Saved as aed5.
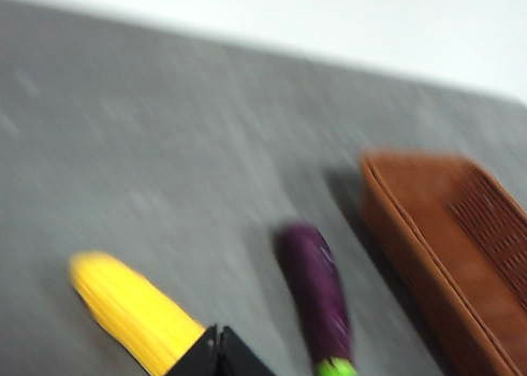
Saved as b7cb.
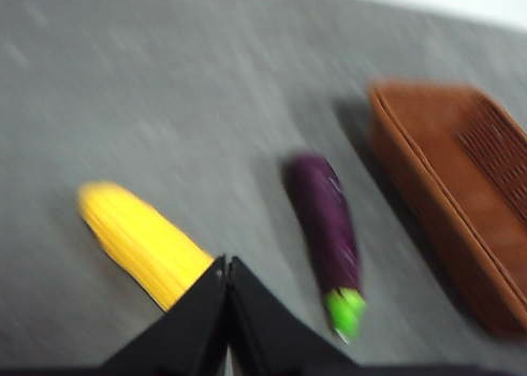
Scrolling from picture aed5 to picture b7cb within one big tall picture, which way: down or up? Down
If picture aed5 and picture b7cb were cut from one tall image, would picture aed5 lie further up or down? Up
